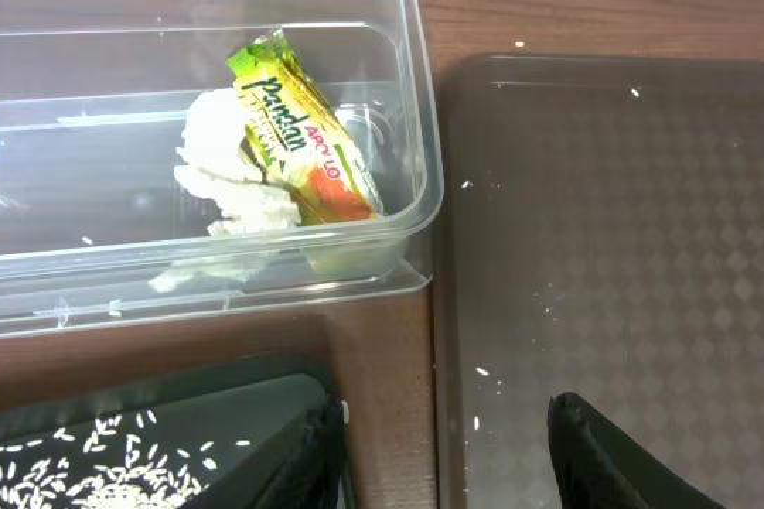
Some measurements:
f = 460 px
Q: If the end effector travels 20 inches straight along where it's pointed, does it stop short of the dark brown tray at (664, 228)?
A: No.
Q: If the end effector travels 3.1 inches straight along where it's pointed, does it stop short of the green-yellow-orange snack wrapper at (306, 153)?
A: Yes.
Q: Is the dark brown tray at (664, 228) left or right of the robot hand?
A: right
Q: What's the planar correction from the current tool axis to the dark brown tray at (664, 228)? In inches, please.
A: 5.6 to the right / 1.6 down
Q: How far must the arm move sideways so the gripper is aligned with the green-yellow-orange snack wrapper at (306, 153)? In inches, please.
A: 3.1 to the left
